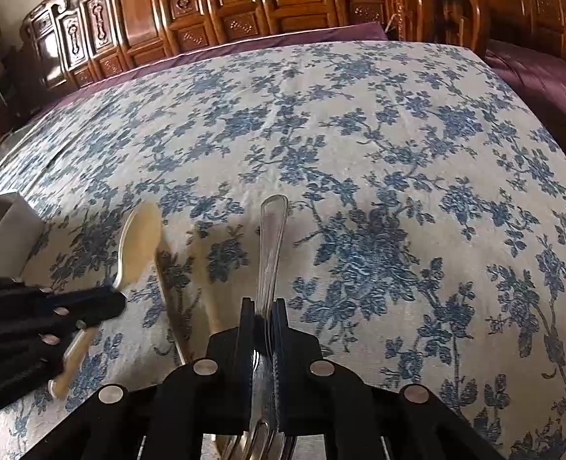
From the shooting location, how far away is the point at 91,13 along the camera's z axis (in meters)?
0.98

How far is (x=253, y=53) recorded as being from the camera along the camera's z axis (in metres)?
0.49

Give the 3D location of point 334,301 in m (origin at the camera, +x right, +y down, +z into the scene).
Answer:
(0.029, 0.039, 0.164)

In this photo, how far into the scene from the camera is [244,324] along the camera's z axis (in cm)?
9.9

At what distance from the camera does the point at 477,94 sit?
11.40 inches

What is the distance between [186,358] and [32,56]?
2083mm

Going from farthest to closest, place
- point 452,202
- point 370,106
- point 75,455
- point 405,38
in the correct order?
point 405,38
point 370,106
point 452,202
point 75,455

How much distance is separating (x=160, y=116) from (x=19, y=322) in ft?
1.14

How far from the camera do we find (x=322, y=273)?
0.18 meters

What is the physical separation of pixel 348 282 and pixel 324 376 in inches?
3.91

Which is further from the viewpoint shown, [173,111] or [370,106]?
[173,111]

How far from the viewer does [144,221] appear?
20.4cm

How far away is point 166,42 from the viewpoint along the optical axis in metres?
1.05

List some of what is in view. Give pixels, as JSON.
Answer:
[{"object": "metal fork", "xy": [270, 245]}]

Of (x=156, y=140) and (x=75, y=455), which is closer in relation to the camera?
(x=75, y=455)

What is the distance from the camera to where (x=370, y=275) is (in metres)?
0.17

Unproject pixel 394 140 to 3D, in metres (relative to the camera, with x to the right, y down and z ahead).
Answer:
(0.100, -0.079, 0.249)

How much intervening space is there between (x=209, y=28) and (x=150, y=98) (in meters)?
0.82
